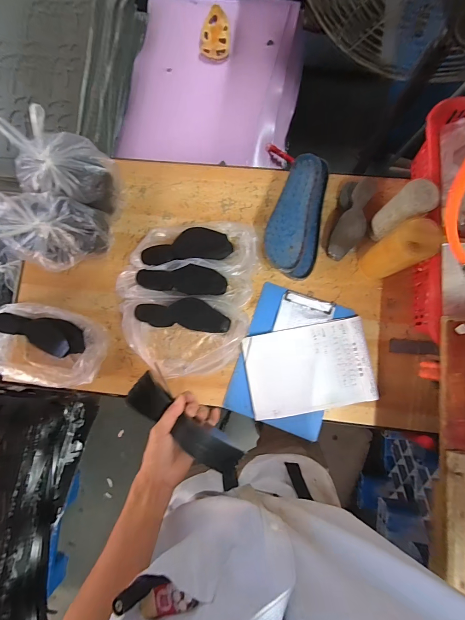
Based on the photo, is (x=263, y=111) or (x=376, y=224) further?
(x=263, y=111)

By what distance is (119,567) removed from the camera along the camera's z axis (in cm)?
38.8

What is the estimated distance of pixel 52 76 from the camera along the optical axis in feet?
3.709

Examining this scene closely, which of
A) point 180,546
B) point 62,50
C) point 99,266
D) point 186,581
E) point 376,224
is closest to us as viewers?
point 186,581

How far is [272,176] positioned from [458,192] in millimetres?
610

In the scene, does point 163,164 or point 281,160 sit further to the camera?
point 281,160

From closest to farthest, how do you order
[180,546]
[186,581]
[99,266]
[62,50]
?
1. [186,581]
2. [180,546]
3. [99,266]
4. [62,50]

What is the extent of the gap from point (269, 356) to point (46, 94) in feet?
4.098

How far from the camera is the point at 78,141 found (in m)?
0.711

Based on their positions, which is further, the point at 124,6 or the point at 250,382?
the point at 124,6

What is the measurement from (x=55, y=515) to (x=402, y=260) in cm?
157.7

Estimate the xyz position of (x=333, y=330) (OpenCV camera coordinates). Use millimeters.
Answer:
(237, 48, 717)

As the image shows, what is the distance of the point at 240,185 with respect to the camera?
30.90 inches

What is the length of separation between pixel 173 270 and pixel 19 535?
1.193m

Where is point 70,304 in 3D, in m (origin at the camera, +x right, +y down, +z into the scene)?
(-0.415, -0.015, 0.781)

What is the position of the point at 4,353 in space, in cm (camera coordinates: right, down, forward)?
(-56.1, 10.7, 75.2)

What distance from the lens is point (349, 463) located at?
4.375 feet

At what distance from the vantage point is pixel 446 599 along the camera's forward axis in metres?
0.270

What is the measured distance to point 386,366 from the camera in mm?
734

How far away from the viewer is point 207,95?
49.39 inches

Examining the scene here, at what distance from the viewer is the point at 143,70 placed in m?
1.273

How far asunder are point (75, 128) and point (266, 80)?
0.759 meters

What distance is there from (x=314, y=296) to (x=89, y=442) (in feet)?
4.296
